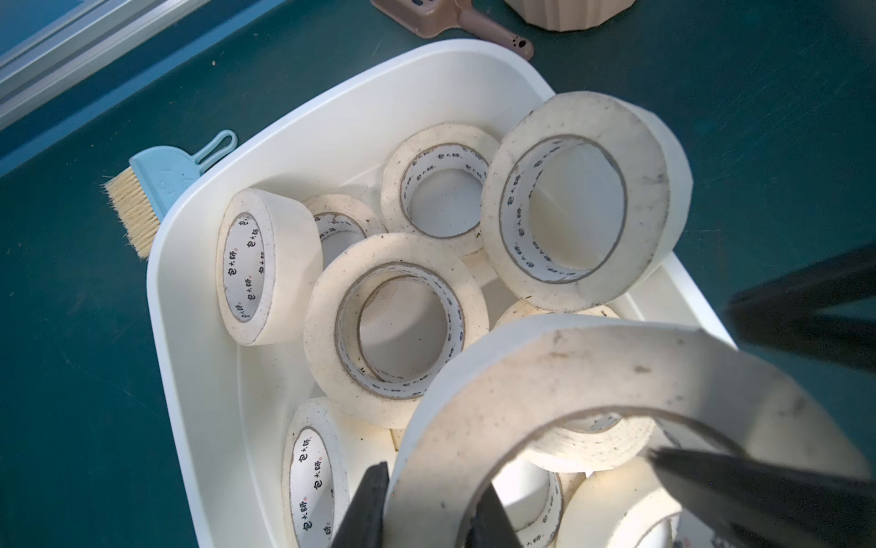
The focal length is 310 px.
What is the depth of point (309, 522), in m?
0.24
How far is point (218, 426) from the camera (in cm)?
22.3
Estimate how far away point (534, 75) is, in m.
0.21
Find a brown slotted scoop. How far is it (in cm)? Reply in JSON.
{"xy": [427, 18], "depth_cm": 31.3}
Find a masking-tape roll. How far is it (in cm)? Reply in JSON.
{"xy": [388, 257], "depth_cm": 19.1}
